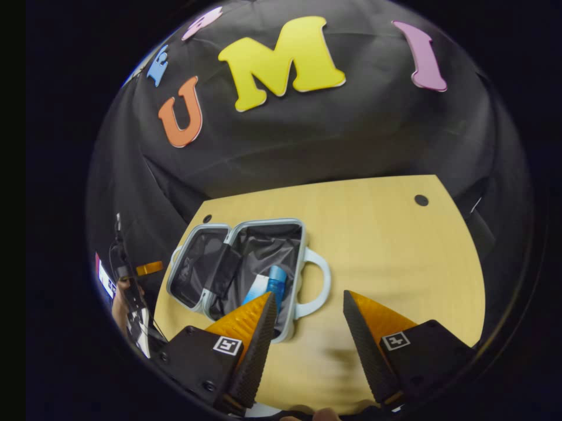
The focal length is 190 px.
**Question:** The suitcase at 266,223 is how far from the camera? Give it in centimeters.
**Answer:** about 49.5 centimeters

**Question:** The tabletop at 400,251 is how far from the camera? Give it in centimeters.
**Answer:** about 34.2 centimeters

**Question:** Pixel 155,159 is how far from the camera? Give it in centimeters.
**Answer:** about 63.0 centimeters

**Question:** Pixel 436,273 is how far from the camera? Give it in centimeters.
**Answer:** about 26.3 centimeters

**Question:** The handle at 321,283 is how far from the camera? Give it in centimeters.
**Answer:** about 36.9 centimeters

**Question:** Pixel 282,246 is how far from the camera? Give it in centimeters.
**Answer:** about 45.6 centimeters

